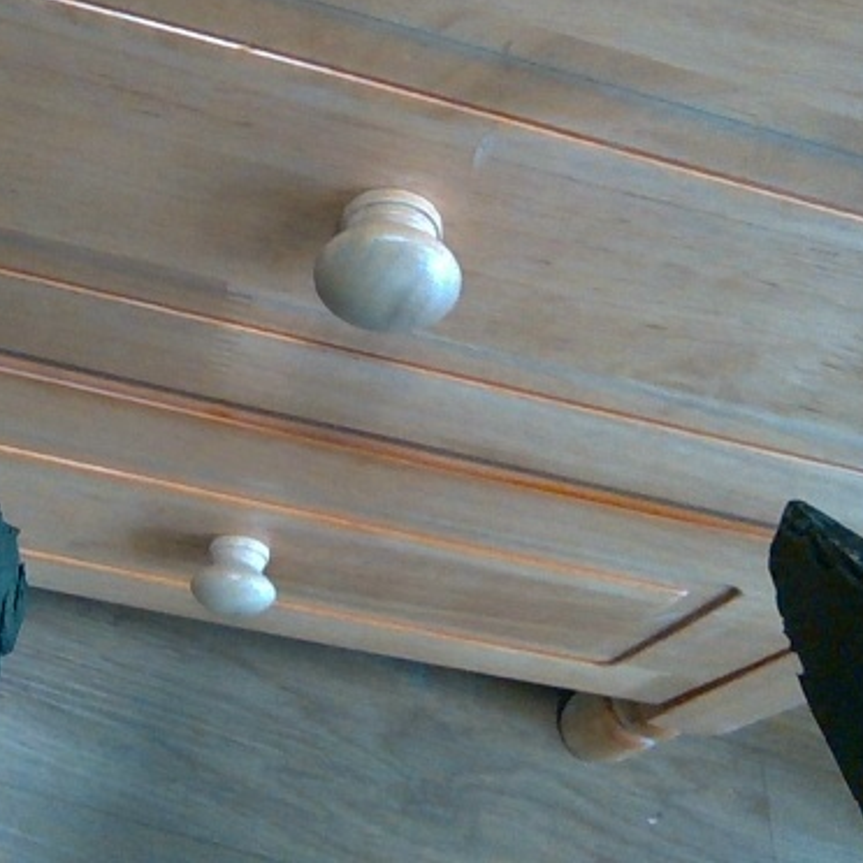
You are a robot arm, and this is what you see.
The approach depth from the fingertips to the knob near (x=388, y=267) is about 6.2cm.
